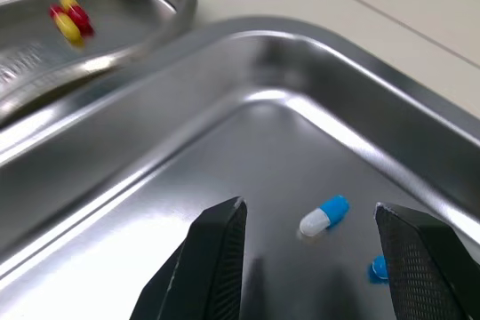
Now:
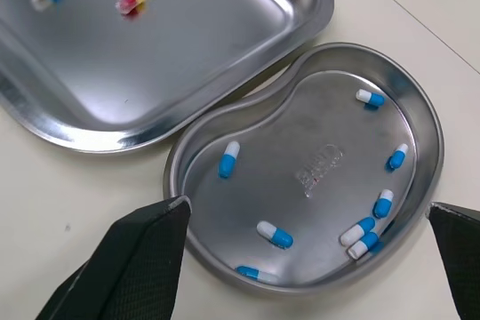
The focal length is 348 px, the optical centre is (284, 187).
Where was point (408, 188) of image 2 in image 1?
out of view
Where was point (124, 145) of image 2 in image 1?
out of view
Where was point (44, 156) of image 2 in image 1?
out of view
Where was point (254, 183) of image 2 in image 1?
out of view
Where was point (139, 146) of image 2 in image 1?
out of view
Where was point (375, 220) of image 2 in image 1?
out of view
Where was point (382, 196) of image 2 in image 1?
out of view
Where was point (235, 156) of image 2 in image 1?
out of view
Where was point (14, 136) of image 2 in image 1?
out of view
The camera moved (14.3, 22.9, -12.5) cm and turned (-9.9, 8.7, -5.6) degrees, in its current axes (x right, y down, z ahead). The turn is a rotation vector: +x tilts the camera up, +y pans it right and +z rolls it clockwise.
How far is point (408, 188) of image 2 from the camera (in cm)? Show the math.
Same point in image 1: out of view, so can't triangulate
Depth by eye ≈ 20.9 cm
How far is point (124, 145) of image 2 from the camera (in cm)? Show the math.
Same point in image 1: out of view, so can't triangulate
Depth by eye ≈ 16.1 cm
